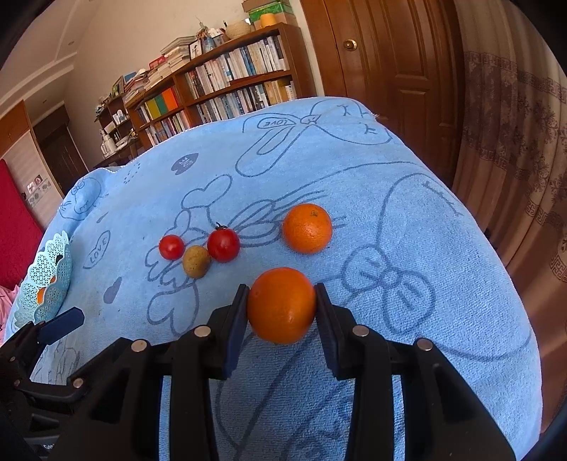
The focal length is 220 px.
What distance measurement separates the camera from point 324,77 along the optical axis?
39.05 inches

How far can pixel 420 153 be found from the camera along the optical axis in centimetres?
101.8

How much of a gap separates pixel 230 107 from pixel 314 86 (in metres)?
0.533

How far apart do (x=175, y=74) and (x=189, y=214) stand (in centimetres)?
140.0

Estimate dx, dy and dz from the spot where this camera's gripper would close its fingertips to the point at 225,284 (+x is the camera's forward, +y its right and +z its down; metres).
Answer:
(0.039, -0.046, 0.005)

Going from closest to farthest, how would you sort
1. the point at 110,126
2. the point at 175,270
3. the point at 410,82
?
1. the point at 175,270
2. the point at 410,82
3. the point at 110,126

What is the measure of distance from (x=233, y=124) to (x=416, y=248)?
0.447 m

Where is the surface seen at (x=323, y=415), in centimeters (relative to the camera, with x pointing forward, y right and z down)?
(8.8, 2.3, 10.0)

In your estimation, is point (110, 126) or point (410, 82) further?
point (110, 126)

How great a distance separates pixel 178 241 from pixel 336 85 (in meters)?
1.232

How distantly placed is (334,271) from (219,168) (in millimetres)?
239

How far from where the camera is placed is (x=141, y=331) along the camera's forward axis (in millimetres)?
151

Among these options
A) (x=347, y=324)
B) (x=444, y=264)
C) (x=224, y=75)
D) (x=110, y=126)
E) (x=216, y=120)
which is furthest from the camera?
(x=110, y=126)

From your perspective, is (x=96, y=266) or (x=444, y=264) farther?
(x=96, y=266)

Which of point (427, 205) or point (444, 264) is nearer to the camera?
point (444, 264)

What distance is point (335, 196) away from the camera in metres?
0.209

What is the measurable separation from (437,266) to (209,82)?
4.859 ft

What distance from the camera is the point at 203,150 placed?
40.1cm

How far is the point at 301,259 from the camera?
0.554ft

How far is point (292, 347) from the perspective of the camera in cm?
12.2

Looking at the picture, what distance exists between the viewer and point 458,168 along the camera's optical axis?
0.814m

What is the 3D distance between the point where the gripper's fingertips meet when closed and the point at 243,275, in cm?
5.2

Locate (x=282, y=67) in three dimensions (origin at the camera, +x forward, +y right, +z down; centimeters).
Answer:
(88.2, 0.6, -85.5)

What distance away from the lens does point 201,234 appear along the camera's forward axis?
0.219m

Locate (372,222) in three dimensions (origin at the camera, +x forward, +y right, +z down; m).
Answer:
(0.174, 0.077, -0.010)

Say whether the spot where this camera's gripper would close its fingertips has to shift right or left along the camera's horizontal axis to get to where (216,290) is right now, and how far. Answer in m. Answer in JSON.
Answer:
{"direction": "left", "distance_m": 0.053}

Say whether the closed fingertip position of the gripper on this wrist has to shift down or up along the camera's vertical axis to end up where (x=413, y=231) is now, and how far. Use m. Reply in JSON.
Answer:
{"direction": "up", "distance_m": 0.038}
